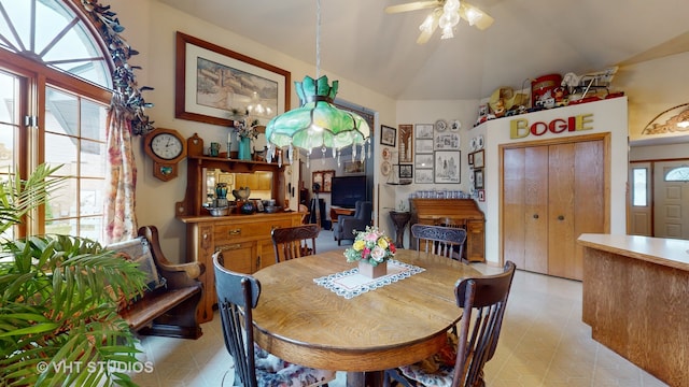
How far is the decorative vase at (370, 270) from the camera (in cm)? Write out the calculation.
Endpoints: (358, 269), (387, 270)
Real size ≈ 18.1 cm
Size in the image = √((387 − 358)² + (270 − 269)²) = 29 px
Focal length ≈ 260 px
Depth = focal length × real size / size in the image = 260 × 18.1 / 29 = 162.3 cm
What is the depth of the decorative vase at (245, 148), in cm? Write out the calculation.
Endpoints: (244, 136), (244, 160)
Real size ≈ 26.7 cm
Size in the image = 160 − 136 = 24 px
Depth = focal length × real size / size in the image = 260 × 26.7 / 24 = 289.2 cm
